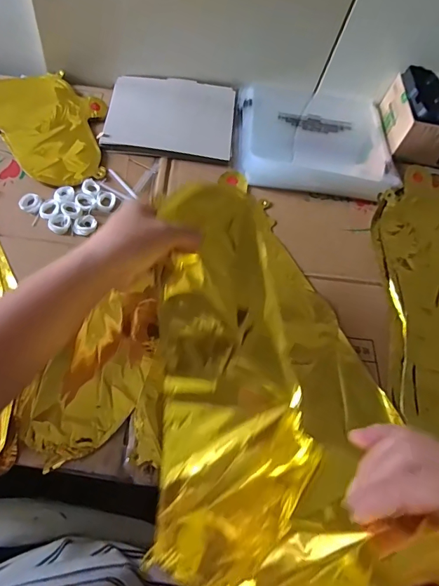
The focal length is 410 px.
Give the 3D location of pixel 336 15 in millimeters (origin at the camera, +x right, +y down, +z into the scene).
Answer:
(169, -410, 595)

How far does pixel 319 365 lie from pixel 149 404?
19.7 cm

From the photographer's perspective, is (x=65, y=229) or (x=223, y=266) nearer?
(x=223, y=266)

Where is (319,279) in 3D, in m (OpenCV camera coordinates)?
(0.122, -0.020, 0.540)

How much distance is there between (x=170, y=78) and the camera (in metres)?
0.66

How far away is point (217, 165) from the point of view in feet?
1.99

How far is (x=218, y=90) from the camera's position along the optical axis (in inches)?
26.18

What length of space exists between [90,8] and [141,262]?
1.604ft

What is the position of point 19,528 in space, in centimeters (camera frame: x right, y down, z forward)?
(-24.5, 28.4, 48.9)

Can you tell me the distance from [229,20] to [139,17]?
0.15m

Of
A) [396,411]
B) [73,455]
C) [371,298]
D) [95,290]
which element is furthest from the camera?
[371,298]

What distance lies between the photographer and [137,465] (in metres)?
0.41

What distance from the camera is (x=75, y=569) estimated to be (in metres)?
0.42

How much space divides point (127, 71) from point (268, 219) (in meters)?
0.38

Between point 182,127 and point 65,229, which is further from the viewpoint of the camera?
point 182,127

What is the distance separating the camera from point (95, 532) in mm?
512

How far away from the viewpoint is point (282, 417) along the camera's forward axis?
1.230 feet

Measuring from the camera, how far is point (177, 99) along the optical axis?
0.65m

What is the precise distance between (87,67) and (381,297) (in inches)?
23.15

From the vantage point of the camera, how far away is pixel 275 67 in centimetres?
66.4

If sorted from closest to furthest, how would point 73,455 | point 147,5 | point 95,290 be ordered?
point 95,290 < point 73,455 < point 147,5

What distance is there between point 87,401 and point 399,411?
1.093 ft

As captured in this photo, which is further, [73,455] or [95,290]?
[73,455]
